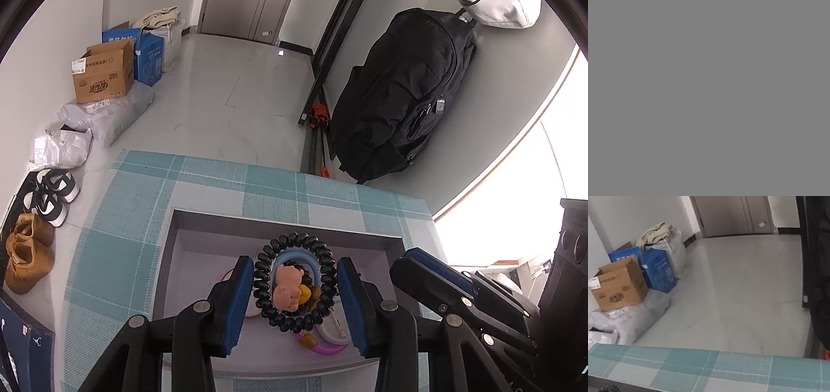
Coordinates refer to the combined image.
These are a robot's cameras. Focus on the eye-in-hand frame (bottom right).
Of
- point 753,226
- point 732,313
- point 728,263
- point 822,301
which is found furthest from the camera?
point 753,226

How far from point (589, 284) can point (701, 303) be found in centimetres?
63.5

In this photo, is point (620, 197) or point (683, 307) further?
point (620, 197)

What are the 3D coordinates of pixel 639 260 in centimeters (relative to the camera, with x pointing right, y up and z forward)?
(-39.2, 20.9, 123.0)

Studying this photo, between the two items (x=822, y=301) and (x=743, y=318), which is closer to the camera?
(x=822, y=301)

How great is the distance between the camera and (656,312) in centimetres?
115.4

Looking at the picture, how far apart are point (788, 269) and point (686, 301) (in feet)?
2.46

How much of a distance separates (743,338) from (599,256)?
0.96 metres

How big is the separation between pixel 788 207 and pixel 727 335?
5.826 ft

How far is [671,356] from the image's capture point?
0.928 feet

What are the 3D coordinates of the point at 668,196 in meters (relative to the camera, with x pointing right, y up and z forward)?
(-0.348, 1.033, 2.069)

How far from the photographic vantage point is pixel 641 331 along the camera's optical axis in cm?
105.1

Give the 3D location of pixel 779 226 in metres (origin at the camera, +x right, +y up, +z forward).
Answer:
(0.789, 0.772, 2.235)

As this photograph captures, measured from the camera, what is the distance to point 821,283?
15.18 inches

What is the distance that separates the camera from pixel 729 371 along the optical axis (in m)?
0.24

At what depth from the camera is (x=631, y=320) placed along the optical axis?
1.02m

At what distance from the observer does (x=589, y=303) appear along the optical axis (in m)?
1.12

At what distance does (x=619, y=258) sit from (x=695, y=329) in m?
0.67

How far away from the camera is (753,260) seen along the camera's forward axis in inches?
66.46

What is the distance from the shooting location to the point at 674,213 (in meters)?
2.17

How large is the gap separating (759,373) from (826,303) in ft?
0.81

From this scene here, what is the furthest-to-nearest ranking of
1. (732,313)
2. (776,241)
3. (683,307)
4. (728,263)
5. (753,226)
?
(753,226) > (776,241) > (728,263) > (683,307) > (732,313)

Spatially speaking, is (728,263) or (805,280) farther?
(728,263)
